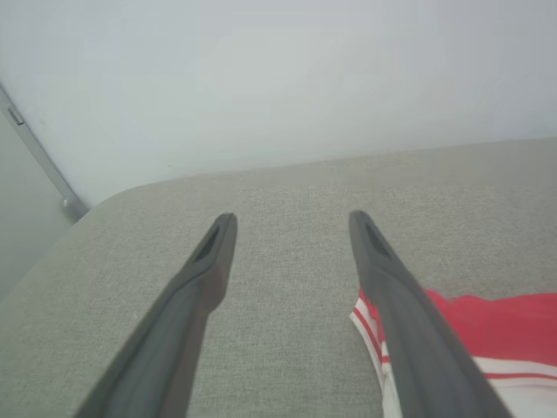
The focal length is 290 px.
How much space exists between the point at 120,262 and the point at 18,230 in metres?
0.507

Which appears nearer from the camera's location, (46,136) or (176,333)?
(176,333)

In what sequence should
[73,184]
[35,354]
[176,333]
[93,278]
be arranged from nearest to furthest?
[176,333]
[35,354]
[93,278]
[73,184]

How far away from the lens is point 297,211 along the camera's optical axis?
333 millimetres

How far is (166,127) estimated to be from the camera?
2.084ft

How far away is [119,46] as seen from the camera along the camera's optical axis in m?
0.546

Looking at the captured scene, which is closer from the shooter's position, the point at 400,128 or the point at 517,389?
the point at 517,389

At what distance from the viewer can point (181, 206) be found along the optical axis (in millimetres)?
399

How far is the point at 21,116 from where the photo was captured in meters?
0.664

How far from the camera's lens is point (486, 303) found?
195 mm

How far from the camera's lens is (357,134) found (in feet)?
1.915

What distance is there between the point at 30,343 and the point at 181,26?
515 millimetres

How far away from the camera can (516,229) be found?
243 millimetres

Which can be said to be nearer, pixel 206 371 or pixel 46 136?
pixel 206 371

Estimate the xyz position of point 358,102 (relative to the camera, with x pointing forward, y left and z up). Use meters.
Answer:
(0.546, -0.161, 0.213)

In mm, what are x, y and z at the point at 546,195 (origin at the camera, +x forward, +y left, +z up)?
(269, -287, 14)

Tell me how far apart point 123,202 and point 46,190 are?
41.1cm

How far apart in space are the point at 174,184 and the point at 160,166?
26.3 cm

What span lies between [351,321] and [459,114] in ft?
1.723

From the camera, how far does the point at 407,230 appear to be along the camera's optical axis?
273 millimetres

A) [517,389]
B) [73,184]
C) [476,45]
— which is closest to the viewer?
[517,389]

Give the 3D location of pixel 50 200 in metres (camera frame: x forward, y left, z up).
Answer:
(0.726, 0.553, 0.021)

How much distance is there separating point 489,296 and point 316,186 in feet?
0.750
